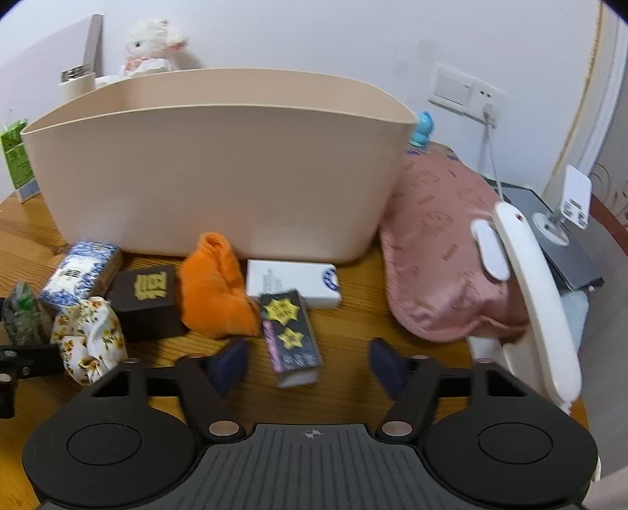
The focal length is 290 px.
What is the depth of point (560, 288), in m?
0.356
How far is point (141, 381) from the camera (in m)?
0.070
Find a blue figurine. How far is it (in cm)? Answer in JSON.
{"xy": [422, 139], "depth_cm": 47.6}
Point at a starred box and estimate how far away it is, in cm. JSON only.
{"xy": [293, 349], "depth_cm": 14.1}
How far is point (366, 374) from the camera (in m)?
0.161
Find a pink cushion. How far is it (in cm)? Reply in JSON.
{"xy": [443, 296], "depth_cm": 15.6}
